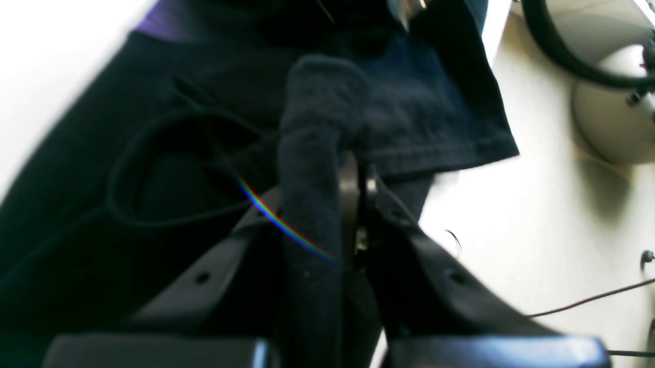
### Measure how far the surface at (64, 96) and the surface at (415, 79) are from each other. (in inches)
Best guess: 8.0 in.

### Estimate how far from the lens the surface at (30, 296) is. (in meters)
About 0.124 m from the camera.

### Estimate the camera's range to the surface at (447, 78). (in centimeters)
19.9 cm from the camera.

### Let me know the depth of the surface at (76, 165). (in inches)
The depth is 5.3 in.

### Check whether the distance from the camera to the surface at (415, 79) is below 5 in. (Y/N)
N

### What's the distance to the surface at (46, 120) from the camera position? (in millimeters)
136 mm.

